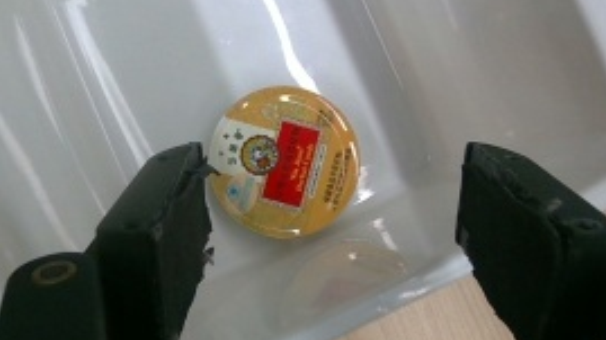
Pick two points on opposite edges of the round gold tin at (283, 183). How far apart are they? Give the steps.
Physical span ~ 7.0 cm
Endpoints: (283, 86), (283, 237)
Apparent span = 237 - 86 = 151 px
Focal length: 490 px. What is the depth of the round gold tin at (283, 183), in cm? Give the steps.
Depth = focal length * physical span / apparent span = 490 * 7.0 / 151 = 22.7 cm
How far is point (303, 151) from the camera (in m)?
0.226
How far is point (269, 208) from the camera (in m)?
0.227
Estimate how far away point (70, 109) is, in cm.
24.1
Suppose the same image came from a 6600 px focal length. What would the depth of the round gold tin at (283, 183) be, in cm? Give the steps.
Depth = focal length * physical span / apparent span = 6600 * 7.0 / 151 = 306.0 cm
